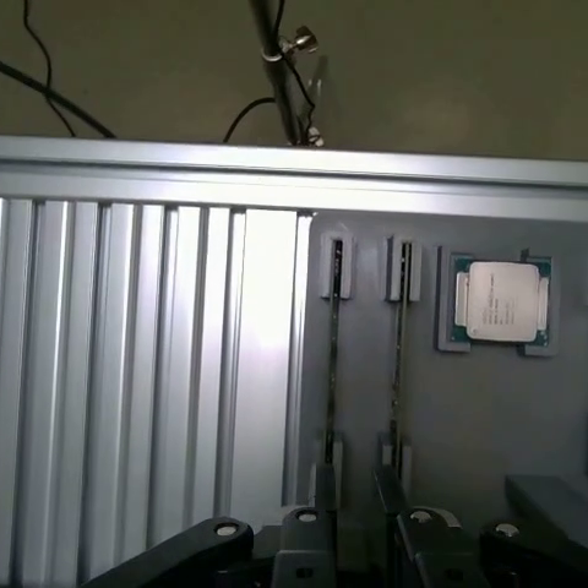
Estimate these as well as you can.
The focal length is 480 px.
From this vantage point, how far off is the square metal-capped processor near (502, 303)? 25.4 cm
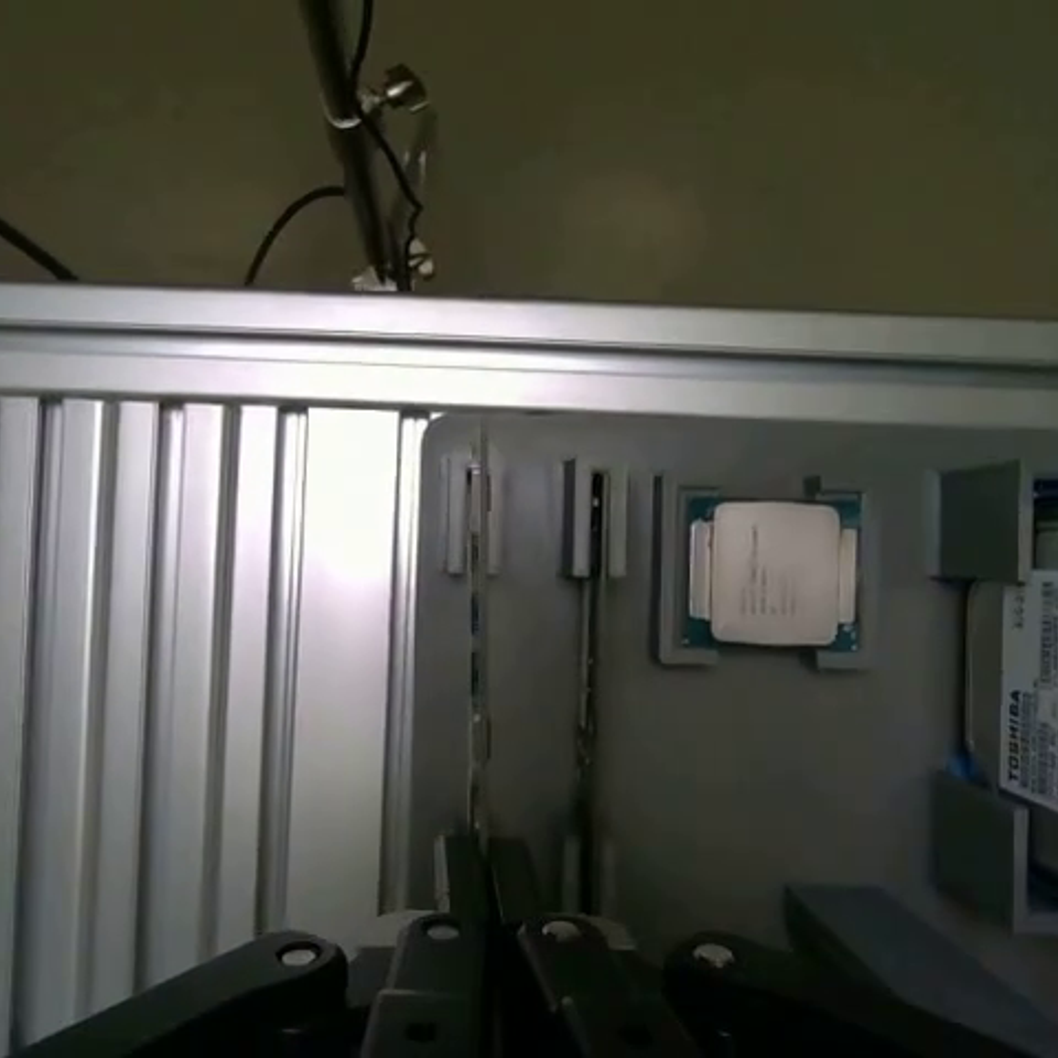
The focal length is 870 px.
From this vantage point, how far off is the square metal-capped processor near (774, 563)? 25.2 cm
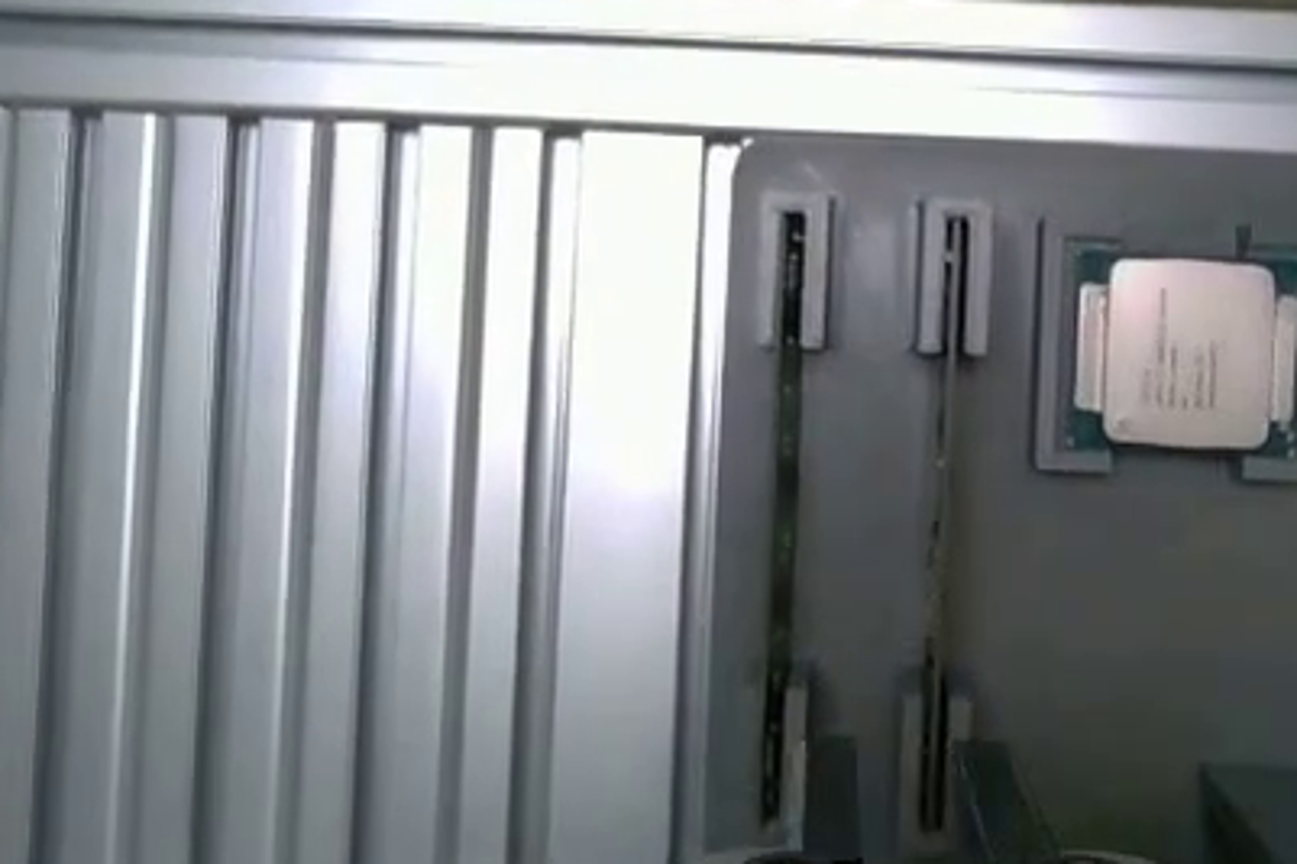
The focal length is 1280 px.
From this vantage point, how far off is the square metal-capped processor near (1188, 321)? 28.3 cm
